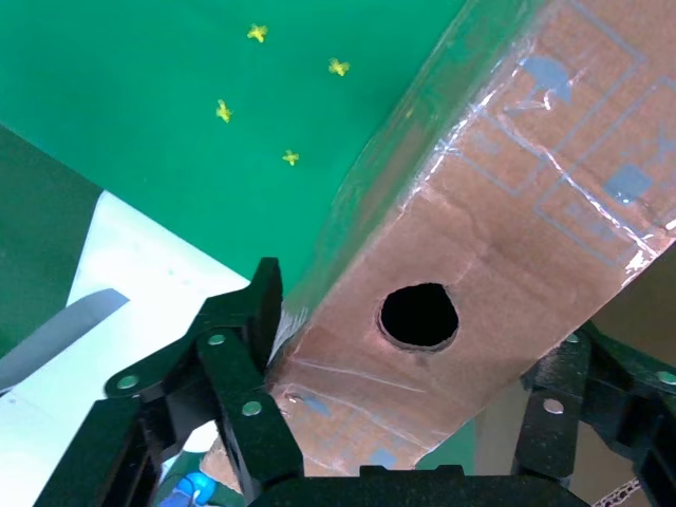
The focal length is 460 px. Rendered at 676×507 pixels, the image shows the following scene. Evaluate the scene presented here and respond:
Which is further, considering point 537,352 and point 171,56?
point 171,56

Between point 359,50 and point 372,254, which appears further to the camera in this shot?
point 359,50

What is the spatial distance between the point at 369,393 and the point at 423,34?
269mm

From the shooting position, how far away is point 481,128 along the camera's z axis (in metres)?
0.087

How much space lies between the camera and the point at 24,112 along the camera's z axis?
16.91 inches

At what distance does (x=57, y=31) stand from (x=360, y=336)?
1.352ft

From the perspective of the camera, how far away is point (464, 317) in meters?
0.107

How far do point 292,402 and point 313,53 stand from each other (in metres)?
0.280

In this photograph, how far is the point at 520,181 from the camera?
91mm

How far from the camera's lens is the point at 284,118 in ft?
1.194

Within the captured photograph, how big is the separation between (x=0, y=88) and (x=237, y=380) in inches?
18.35

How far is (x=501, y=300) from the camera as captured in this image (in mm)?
103

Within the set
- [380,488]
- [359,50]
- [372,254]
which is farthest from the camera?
[359,50]

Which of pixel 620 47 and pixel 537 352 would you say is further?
pixel 537 352

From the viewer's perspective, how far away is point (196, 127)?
388 millimetres

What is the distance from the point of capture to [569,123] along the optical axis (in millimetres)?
85

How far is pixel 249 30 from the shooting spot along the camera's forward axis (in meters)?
0.341

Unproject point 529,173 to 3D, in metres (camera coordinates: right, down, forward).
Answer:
(0.038, -0.016, 0.090)

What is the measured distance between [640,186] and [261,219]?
13.58 inches

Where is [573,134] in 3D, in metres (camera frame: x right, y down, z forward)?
(0.045, -0.023, 0.086)

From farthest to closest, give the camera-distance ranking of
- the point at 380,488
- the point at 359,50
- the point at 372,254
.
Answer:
the point at 359,50 > the point at 372,254 > the point at 380,488

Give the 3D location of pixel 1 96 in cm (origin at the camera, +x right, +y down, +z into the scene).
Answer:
(-30.5, -14.3, 42.9)
